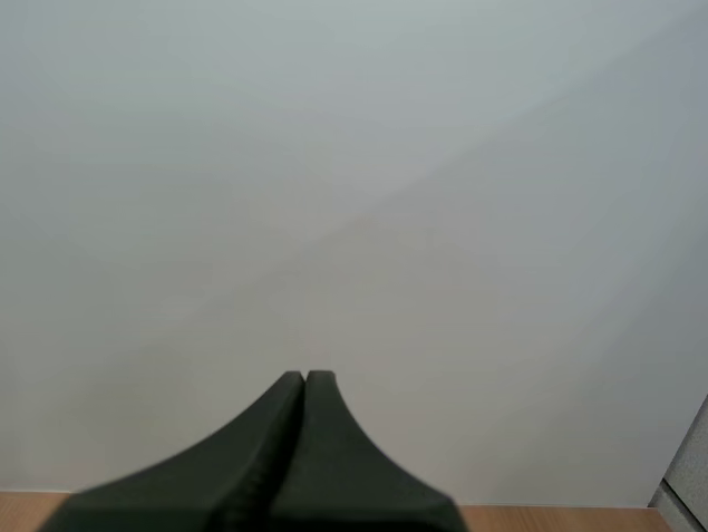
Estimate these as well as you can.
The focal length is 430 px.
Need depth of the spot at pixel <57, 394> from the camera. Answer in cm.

41 centimeters

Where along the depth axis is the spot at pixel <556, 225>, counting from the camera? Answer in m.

0.36 meters

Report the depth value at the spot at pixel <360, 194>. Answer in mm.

340 millimeters

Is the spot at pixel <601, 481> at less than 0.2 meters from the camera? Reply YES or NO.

NO

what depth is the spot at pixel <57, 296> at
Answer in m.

0.36 meters

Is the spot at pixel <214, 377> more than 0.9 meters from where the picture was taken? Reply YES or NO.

NO

